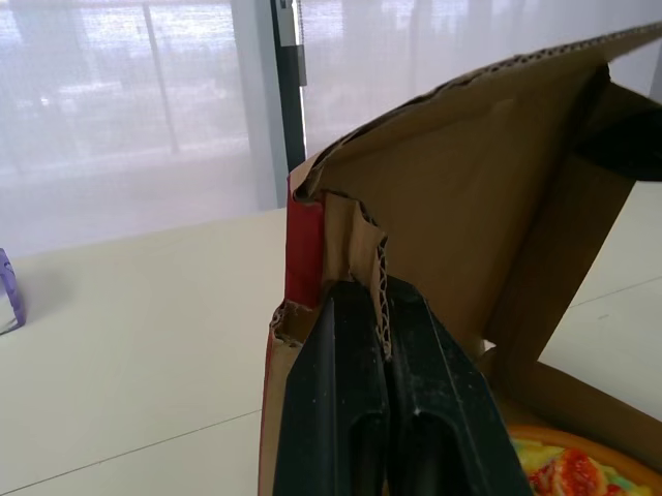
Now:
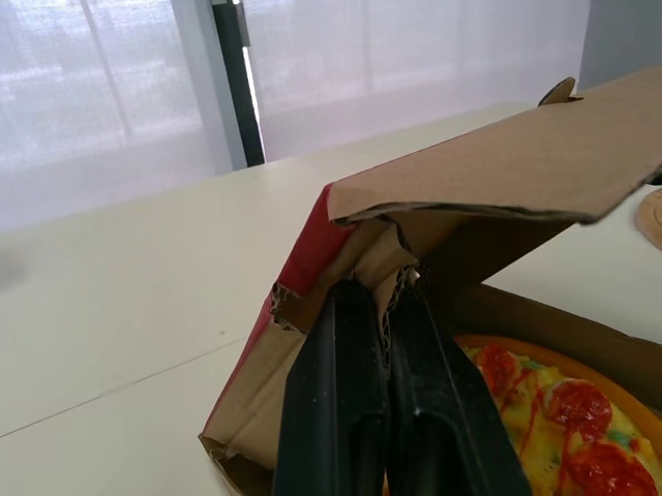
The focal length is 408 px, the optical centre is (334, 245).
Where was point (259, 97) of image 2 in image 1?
[308, 128]
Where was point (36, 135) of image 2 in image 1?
[89, 146]
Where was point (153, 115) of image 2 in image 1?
[202, 134]
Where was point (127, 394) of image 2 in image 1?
[155, 438]
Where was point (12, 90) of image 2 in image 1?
[74, 102]
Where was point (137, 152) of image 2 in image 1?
[182, 169]
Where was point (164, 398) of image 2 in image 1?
[194, 449]
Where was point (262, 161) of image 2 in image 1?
hidden
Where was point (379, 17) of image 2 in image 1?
[434, 54]
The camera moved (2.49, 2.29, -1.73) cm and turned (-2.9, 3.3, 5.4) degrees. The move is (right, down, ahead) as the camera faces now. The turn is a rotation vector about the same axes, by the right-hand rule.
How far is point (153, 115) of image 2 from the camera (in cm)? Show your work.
In image 1: (202, 134)
Lens distortion: small
Corrected for the turn = (202, 134) rotated by (2.9, -3.3, -5.4) degrees = (162, 123)
Parallax in x = 162 - 153 = 9 px, too small to triangulate
Depth by eye ≈ 72.7 cm
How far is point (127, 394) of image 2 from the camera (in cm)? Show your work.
In image 1: (155, 438)
Lens distortion: small
Corrected for the turn = (155, 438) rotated by (2.9, -3.3, -5.4) degrees = (149, 435)
Parallax in y = 435 - 394 = 41 px
Pixels from centre = 435 - 245 = 190 px
Depth = (focal length * move down - pixels from centre * move ahead) / parallax = (408 * 2.29 - 190 * (-1.73)) / 41 = (934.32 - (-328.7)) / 41 = 1263.02 / 41 = 30.8 cm
